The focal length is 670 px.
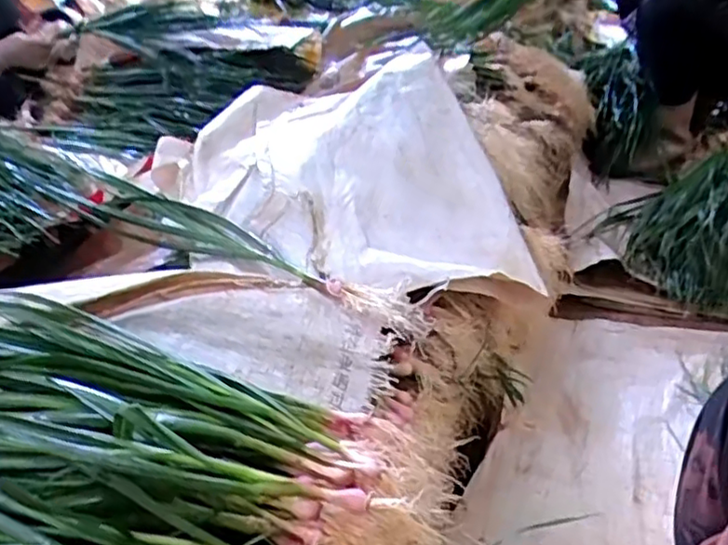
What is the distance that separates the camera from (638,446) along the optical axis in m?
0.88

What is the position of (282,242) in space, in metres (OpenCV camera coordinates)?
(-0.092, -0.034, 0.758)

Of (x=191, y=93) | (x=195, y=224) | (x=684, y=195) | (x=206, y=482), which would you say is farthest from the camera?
(x=191, y=93)

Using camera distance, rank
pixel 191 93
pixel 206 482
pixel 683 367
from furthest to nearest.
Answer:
1. pixel 191 93
2. pixel 683 367
3. pixel 206 482

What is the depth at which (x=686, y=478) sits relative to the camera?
1.534 feet

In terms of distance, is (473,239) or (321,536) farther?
(473,239)

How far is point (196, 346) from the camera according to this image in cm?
66.5

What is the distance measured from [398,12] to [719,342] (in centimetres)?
107.4

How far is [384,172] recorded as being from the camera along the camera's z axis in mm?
823

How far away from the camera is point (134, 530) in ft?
1.51

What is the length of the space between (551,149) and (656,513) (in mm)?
701

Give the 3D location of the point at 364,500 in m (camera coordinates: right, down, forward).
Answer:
(0.000, 0.157, 0.459)

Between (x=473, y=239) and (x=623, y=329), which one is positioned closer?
(x=473, y=239)

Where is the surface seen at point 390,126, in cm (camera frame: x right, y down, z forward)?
(3.5, -19.2, 87.7)

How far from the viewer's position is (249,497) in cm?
45.2

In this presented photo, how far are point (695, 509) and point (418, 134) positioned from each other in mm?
578

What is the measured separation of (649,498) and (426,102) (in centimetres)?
59.3

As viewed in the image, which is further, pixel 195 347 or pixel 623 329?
pixel 623 329

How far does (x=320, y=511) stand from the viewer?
457 mm

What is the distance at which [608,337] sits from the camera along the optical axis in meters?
1.06

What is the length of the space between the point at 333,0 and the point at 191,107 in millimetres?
802

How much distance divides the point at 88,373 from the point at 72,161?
22.66 inches

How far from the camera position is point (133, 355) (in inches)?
21.96
